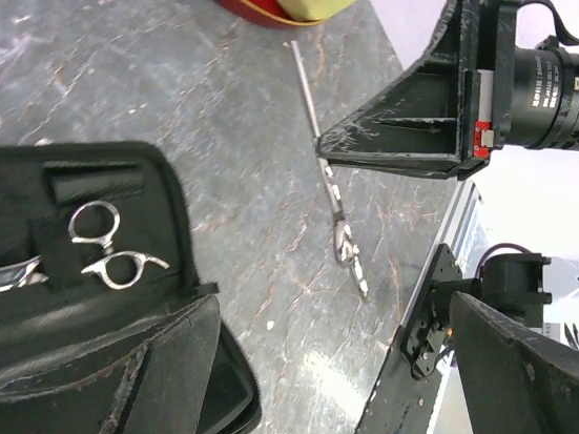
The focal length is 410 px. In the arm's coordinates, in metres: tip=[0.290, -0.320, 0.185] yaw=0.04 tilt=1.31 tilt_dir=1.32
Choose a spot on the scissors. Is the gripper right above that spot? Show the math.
Scissors: pixel (14, 275)
Going straight down, the gripper lands at: (136, 339)
Offset right in the picture ≈ -0.073 m
Offset up in the picture ≈ 0.027 m
Picture right, in the arm's axes = (cos(yaw), sin(yaw)) = (cos(0.04), sin(0.04)) = (0.999, 0.040)
Picture up, in the arm's axes = (-sin(yaw), cos(yaw)) = (-0.040, 0.999)
Move = offset right · picture right + offset up · picture up = -0.073 · (0.999, 0.040) + 0.027 · (-0.040, 0.999) = (-0.074, 0.024) m
Target = tip + move = (0.290, -0.320) + (-0.074, 0.024) = (0.216, -0.296) m
Length of the move = √((-0.074)² + 0.024²) = 0.078 m
Lined up (within 0.02 m)? 0.078 ≥ 0.02, so no
